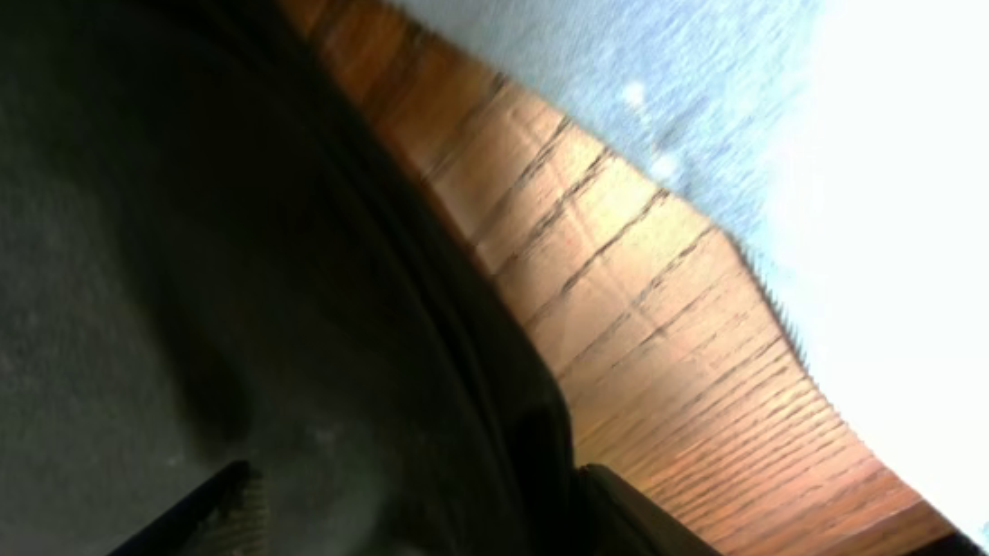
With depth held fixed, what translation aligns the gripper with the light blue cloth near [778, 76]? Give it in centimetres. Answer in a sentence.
Lining the jaws up with the light blue cloth requires a translation of 4.8 centimetres to the right and 6.4 centimetres up.
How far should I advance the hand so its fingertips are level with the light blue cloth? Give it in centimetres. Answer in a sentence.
The remaining forward travel before the fingers are even with the light blue cloth is 0.8 centimetres.
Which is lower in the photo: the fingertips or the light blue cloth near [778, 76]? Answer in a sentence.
In the photo, the fingertips appear lower than the light blue cloth near [778, 76].
